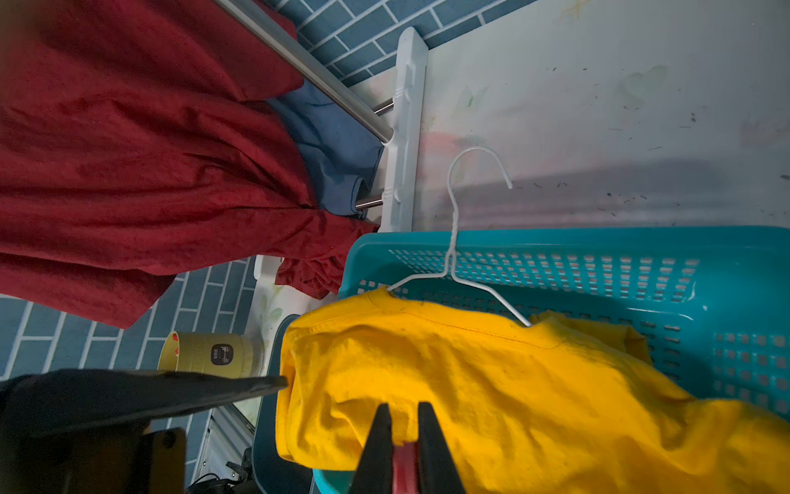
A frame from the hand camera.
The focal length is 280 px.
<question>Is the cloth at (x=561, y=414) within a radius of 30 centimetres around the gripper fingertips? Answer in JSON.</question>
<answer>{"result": true}</answer>
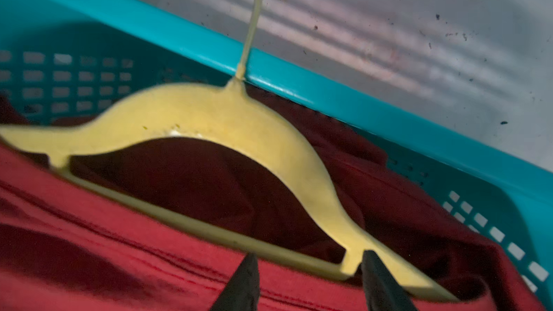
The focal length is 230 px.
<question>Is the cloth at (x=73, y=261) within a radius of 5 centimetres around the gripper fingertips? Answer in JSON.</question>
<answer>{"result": false}</answer>
